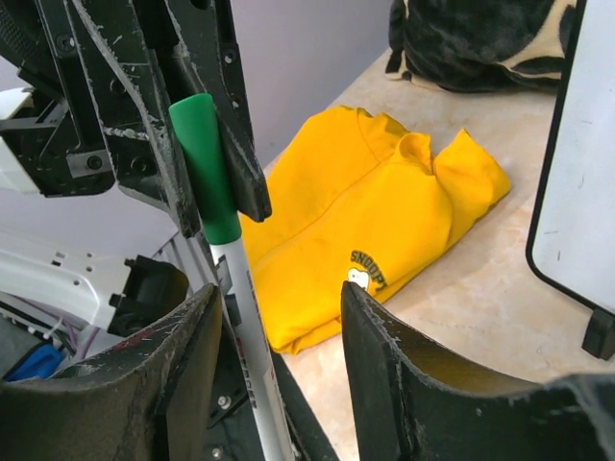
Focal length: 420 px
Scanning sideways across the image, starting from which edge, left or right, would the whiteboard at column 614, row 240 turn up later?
left

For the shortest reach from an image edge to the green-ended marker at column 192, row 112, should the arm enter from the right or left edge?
left

